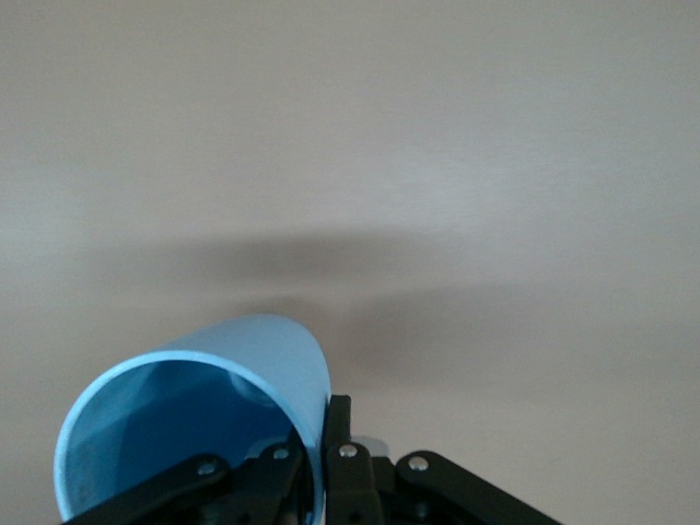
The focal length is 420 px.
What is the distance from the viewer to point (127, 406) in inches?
5.98

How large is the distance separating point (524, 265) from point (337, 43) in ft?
0.617

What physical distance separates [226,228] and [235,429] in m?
0.135

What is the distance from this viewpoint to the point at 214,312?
292mm

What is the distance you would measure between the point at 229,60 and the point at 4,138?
0.165 m

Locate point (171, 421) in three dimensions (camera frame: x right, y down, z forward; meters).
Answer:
(-0.076, 0.066, 0.177)

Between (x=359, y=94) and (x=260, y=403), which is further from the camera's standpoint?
(x=359, y=94)

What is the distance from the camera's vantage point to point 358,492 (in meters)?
0.093

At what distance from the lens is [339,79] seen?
0.272 m

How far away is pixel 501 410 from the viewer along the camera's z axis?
0.286 meters

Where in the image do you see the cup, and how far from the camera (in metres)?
(208, 410), 0.201 metres

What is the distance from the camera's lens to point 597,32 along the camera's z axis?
0.260 metres

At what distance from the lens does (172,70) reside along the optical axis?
27.8cm

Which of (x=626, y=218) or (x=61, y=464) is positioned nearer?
(x=61, y=464)

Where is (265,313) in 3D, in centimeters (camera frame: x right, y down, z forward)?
(-6.0, 3.4, 29.0)

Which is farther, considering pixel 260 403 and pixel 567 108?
pixel 567 108

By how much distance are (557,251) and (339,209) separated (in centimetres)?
14.5

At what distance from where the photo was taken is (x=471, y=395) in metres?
0.287
